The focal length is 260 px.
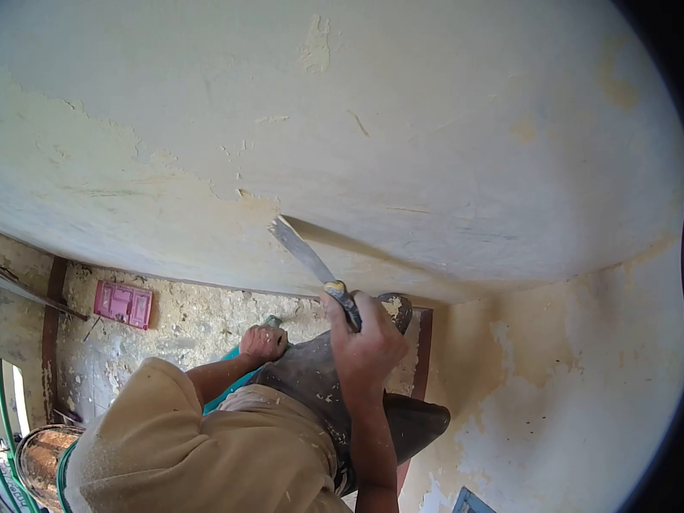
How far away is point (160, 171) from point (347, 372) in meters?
0.264

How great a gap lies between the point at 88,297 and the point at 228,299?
2.527 ft

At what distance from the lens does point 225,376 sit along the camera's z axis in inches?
14.81

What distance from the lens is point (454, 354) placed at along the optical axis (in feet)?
2.435

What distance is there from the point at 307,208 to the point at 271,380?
360 millimetres

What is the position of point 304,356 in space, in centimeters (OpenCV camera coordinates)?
(-7.1, 20.3, 49.9)

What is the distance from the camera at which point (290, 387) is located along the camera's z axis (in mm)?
437

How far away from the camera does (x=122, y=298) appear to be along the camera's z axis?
821mm

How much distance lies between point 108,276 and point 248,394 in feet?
3.273

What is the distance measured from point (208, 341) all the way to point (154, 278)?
353 millimetres

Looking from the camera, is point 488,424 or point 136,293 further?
point 136,293

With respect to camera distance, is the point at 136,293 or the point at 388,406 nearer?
the point at 388,406

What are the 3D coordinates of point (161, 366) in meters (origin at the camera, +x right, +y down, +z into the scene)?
(-0.151, 0.096, 0.170)

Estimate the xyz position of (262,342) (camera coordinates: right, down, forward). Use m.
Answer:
(-0.166, 0.185, 0.522)

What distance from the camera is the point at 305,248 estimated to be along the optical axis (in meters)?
0.260

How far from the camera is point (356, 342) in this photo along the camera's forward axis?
0.257 m

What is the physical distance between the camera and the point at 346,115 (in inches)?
4.70

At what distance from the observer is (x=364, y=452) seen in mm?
291

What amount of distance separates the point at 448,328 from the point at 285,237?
0.746m

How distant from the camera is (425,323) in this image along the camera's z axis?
0.993 m
